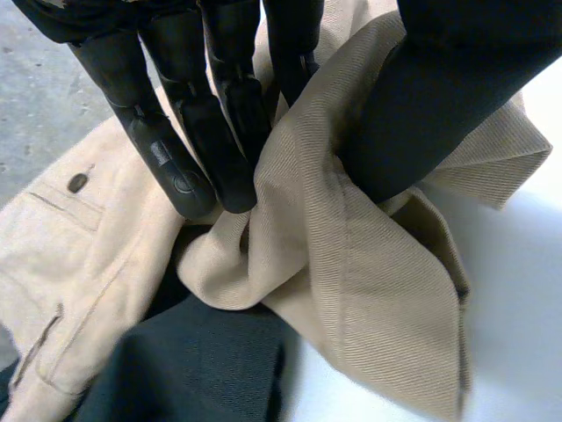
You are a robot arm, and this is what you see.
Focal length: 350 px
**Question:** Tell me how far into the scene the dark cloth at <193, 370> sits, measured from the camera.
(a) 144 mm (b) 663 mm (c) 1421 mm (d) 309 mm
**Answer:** a

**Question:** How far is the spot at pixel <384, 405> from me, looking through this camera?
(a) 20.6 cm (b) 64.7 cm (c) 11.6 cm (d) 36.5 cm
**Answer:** c

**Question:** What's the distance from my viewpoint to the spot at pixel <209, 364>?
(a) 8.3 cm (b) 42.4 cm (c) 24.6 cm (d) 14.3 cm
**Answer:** d

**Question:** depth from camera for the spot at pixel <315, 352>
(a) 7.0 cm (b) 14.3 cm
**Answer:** b

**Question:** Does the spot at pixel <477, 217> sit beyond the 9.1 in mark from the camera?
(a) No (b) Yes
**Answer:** a

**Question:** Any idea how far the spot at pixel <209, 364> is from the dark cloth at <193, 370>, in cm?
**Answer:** 0.8 cm

